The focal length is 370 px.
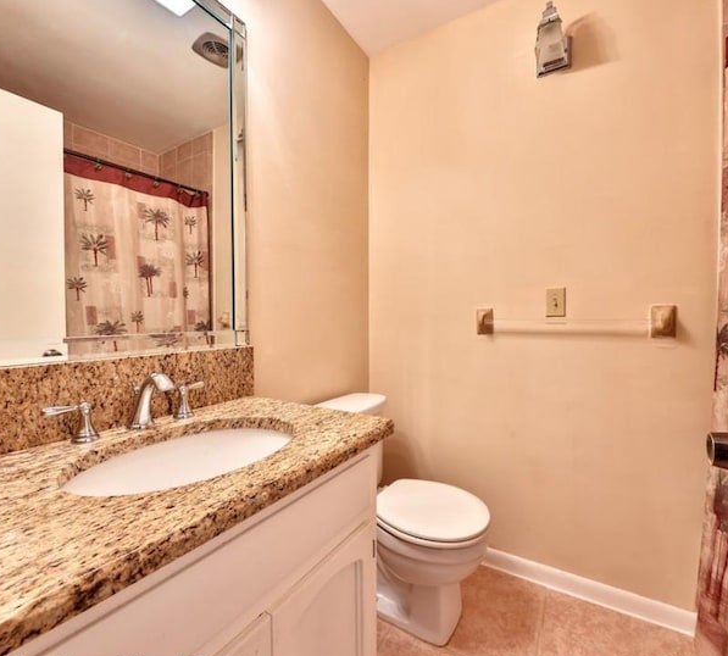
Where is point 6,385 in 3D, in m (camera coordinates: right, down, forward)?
(-0.68, 0.11, 0.69)

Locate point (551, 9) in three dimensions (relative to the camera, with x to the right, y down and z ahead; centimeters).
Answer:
(66, -113, 132)

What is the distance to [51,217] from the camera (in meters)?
0.78

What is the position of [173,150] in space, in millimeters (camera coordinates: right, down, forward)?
(-536, -499, 1033)

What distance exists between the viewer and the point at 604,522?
4.48 feet

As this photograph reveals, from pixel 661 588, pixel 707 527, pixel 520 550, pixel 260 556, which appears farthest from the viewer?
pixel 520 550

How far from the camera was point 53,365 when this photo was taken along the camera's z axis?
2.47ft

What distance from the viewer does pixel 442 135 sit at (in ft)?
5.37

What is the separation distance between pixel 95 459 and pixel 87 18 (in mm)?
1002

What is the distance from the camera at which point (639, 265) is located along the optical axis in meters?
1.28

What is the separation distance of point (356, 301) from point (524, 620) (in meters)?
1.39

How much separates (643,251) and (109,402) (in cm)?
166

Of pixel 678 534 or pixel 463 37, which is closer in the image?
pixel 678 534

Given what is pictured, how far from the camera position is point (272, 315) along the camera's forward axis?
4.30 feet

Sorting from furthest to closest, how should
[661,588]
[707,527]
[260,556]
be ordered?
[661,588], [707,527], [260,556]

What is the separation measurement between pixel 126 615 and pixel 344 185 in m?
1.60

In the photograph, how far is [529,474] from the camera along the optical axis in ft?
4.87

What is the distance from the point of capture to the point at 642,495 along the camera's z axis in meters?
1.31

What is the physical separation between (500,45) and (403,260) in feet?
3.05

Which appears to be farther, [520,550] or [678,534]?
[520,550]

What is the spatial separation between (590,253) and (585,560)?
1.16 metres

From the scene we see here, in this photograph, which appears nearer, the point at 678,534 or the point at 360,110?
the point at 678,534

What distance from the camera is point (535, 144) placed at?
1444 millimetres
